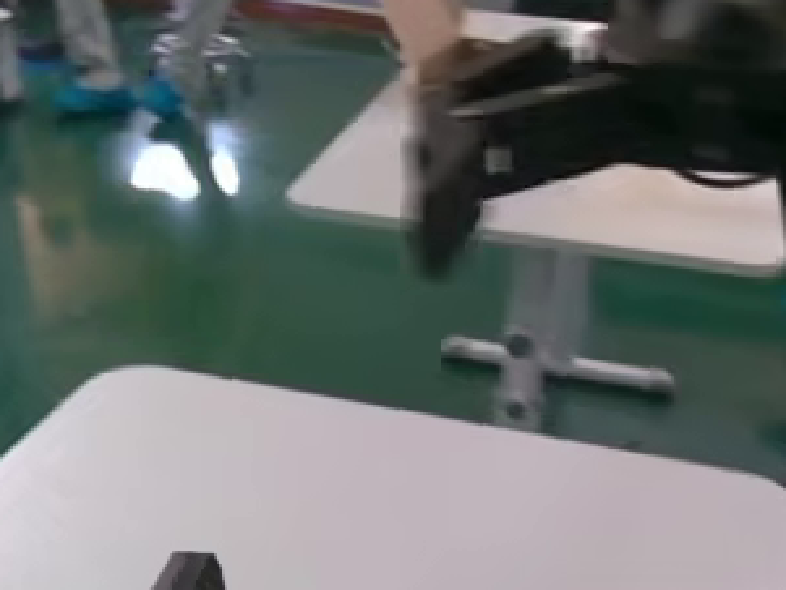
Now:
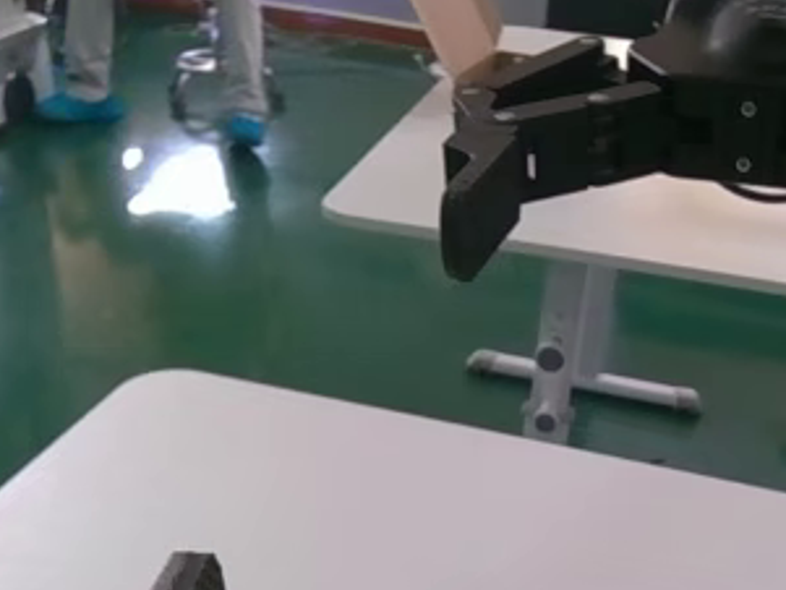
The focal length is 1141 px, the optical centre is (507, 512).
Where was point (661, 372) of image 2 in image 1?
[635, 354]
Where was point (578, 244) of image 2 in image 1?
[546, 231]
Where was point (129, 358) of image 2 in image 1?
[101, 355]
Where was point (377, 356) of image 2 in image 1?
[351, 346]
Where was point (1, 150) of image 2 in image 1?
out of view
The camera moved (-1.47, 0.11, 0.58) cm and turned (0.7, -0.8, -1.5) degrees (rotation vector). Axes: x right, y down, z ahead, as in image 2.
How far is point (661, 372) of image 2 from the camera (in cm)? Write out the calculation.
Match in image 1: (635, 354)
Lens distortion: small
Corrected for the turn = (635, 354) rotated by (-0.7, 0.8, 1.5) degrees = (655, 372)
Parallax in x = 655 - 661 = -6 px, too small to triangulate
Estimated depth ≈ 275.5 cm
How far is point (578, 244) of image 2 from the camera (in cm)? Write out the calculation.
Match in image 1: (546, 231)
Lens distortion: small
Corrected for the turn = (546, 231) rotated by (-0.7, 0.8, 1.5) degrees = (569, 247)
Parallax in x = 569 - 578 = -9 px, too small to triangulate
Estimated depth ≈ 131.8 cm
